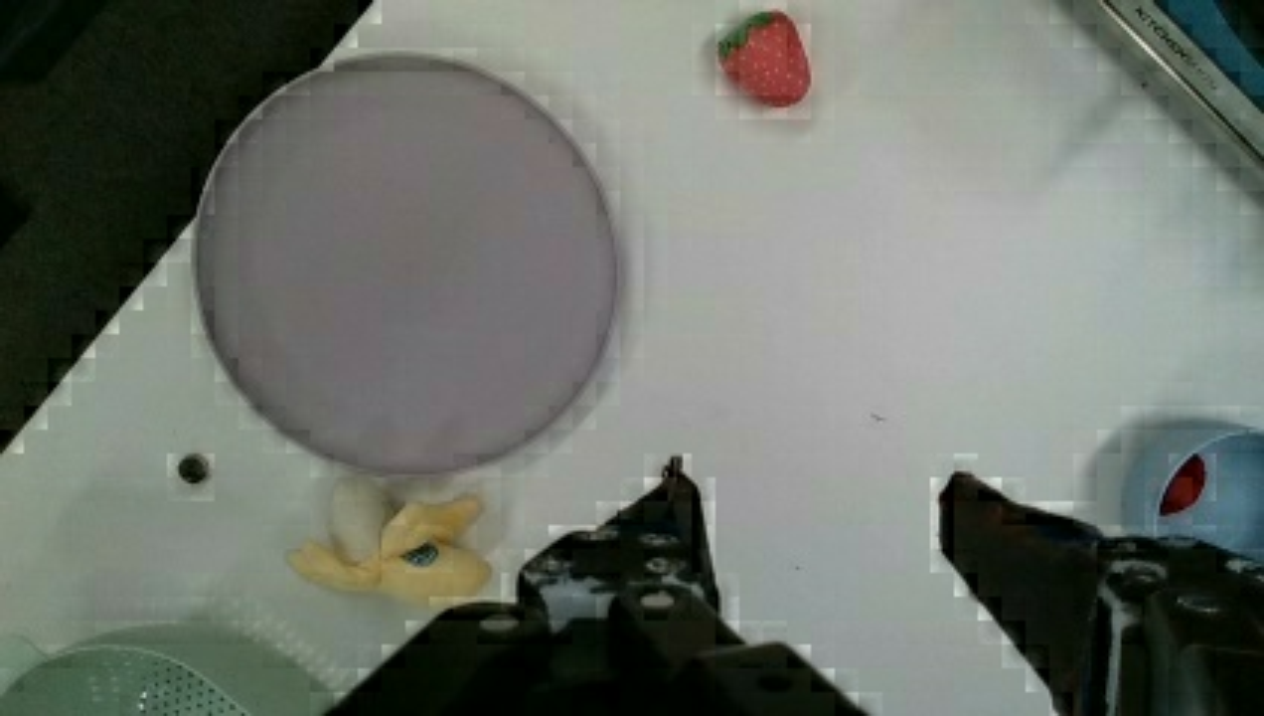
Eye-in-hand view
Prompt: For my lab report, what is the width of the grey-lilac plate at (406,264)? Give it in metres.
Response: approx. 0.220 metres

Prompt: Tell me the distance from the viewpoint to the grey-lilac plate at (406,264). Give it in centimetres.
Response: approx. 49.0 centimetres

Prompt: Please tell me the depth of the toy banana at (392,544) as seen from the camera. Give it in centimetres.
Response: approx. 49.5 centimetres

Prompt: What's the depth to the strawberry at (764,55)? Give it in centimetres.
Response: approx. 49.6 centimetres

